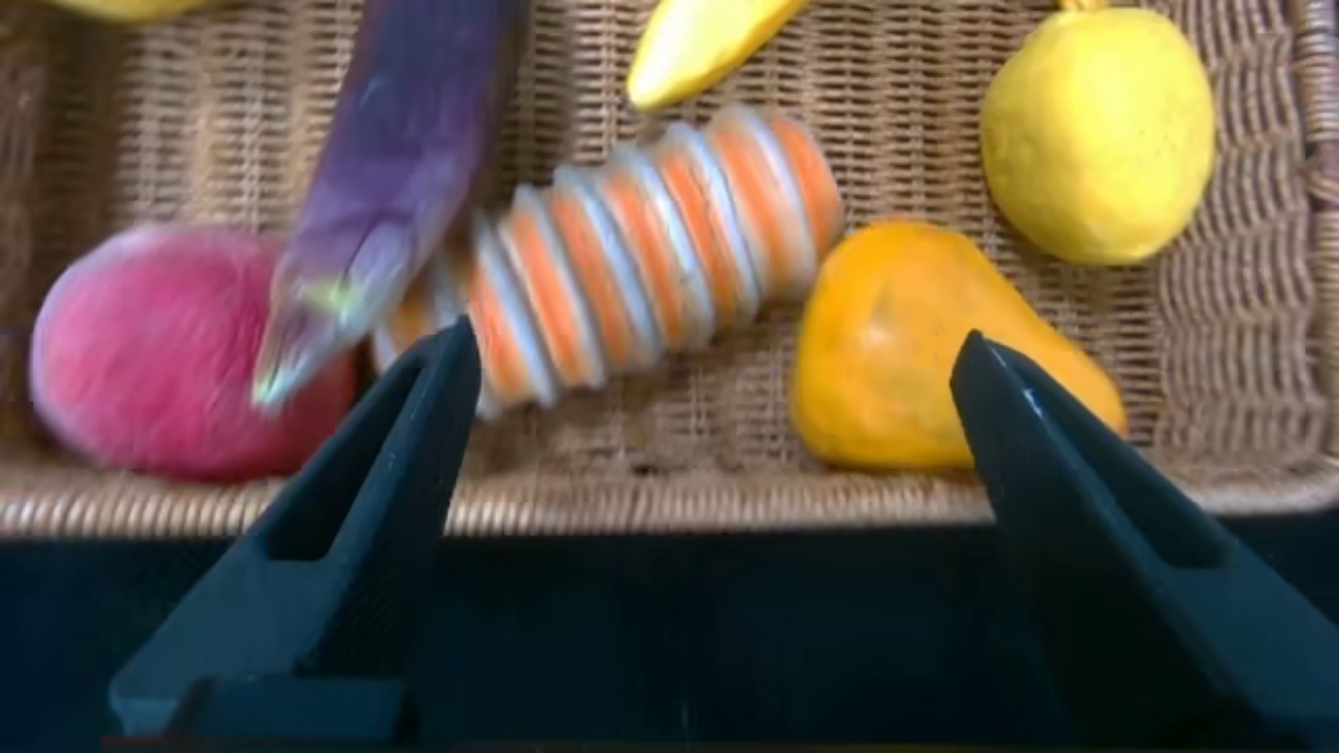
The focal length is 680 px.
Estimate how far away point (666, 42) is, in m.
0.21
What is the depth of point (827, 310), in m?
0.20
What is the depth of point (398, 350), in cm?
18.3
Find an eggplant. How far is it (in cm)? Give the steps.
Pixel: (398, 168)
Edges: (314, 177), (450, 223)
Apparent size = sqrt((450 - 314)^2 + (223 - 177)^2) = 144 px
Actual size: about 3.1 cm
Distance from the camera = focal length * actual size / apparent size = 680 * 3.1 / 144 = 14.6 cm
